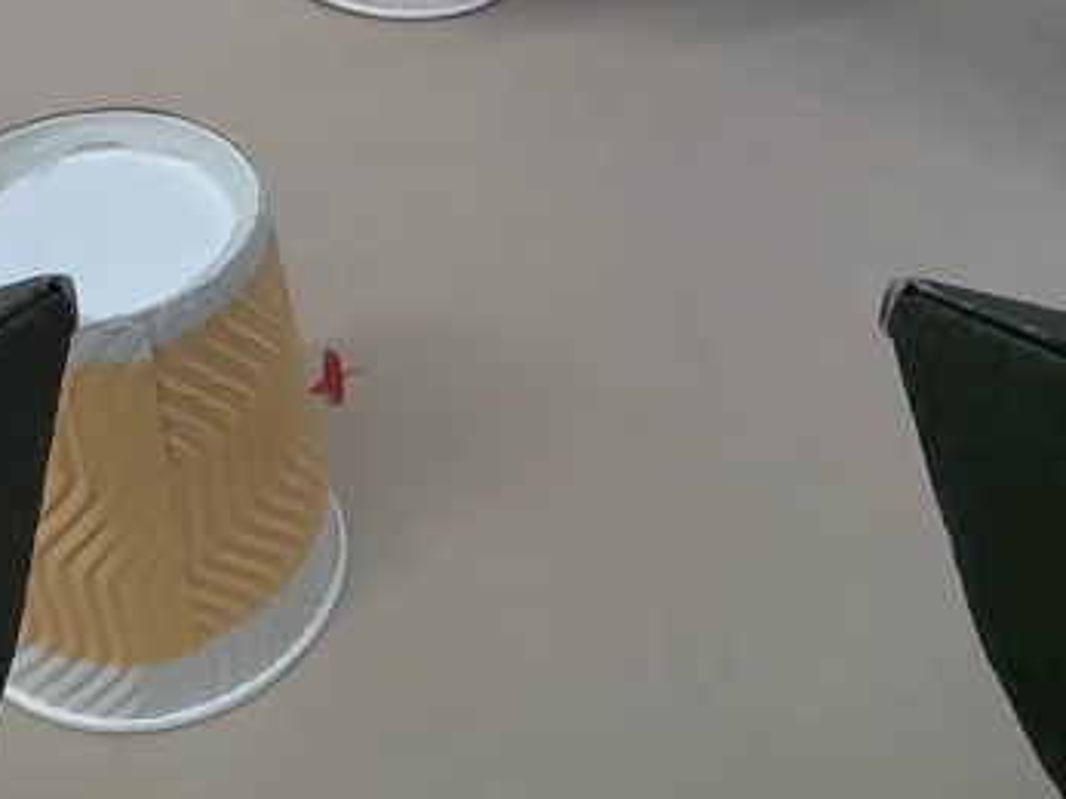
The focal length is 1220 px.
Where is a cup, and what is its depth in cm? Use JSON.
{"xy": [188, 533], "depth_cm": 18.1}
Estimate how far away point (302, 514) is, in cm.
20.1
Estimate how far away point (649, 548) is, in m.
0.23
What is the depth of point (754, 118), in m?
0.33
